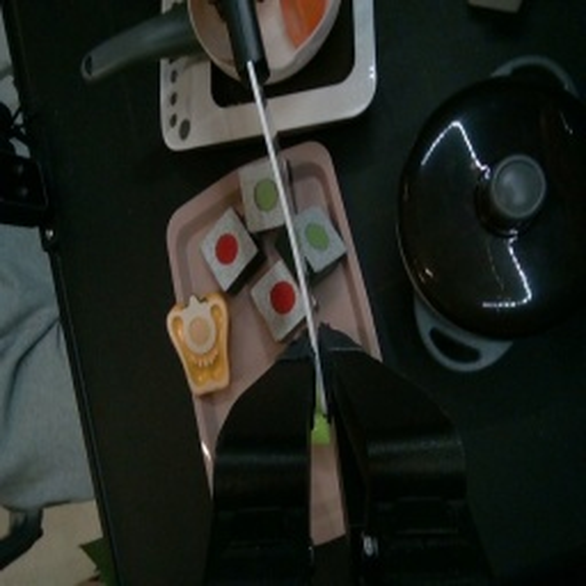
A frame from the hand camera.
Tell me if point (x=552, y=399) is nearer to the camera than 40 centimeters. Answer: yes
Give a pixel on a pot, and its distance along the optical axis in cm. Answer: (x=500, y=202), 17.4 centimeters
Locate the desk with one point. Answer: (x=104, y=207)
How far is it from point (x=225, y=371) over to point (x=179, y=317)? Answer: It's about 5.0 centimeters.
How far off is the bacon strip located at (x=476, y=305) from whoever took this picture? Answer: This image doesn't seem to have a bacon strip in it.
